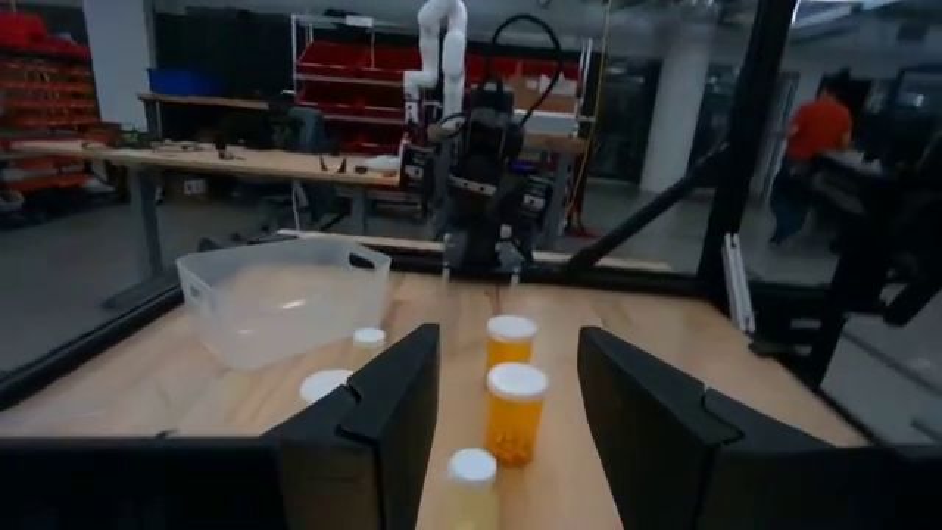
Please indicate whether the small medicine bottle located at x=473, y=465 is to the left or right of the robot's gripper in the image.
Answer:
left
The direction from the small white cap located at x=511, y=329 to the small medicine bottle located at x=473, y=465 in the image: down or up?
Answer:
down
From the camera's point of view, does the small white cap located at x=511, y=329 need to move closer or farther to get to the small medicine bottle located at x=473, y=465?
Answer:
closer
